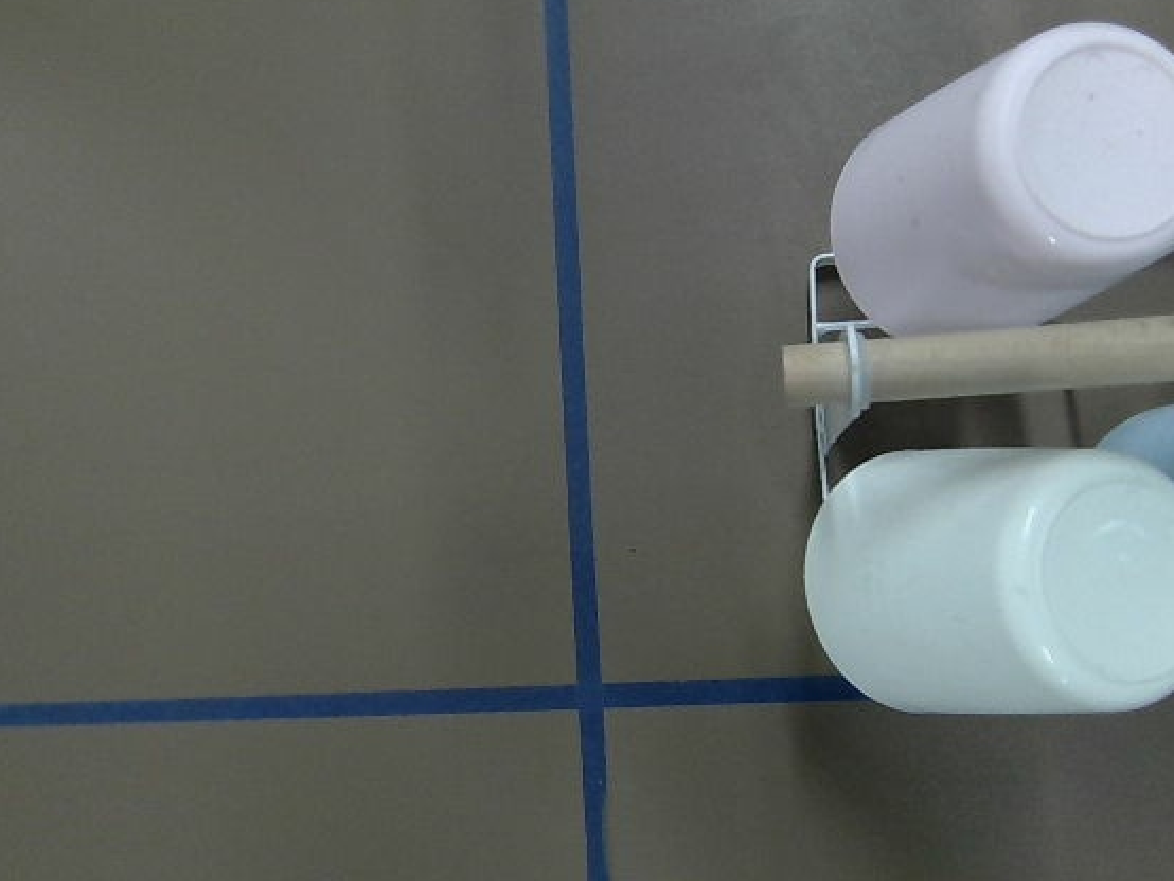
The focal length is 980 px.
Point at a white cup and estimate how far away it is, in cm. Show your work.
Pixel: (986, 581)
Endpoints: (1011, 450), (1011, 712)
Size in pixels = 712 − 450 = 262 px
True size ≈ 6.1 cm
Distance from the camera = focal length × true size / size in pixels = 980 × 6.1 / 262 = 22.8 cm
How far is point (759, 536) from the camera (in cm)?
38.0
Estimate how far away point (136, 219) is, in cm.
43.2
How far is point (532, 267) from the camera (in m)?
0.400
